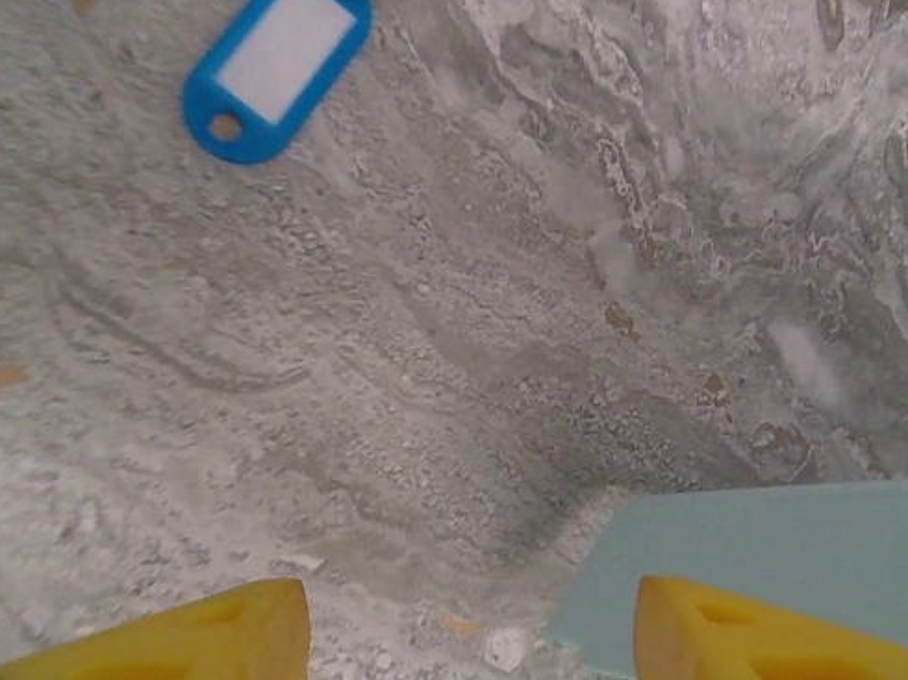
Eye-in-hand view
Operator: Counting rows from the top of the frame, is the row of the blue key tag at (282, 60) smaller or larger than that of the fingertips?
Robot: Smaller
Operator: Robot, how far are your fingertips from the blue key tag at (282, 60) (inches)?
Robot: Roughly 4.5 inches
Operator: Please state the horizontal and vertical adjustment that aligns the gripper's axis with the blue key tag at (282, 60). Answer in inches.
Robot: Left by 1.5 inches, then up by 2.4 inches
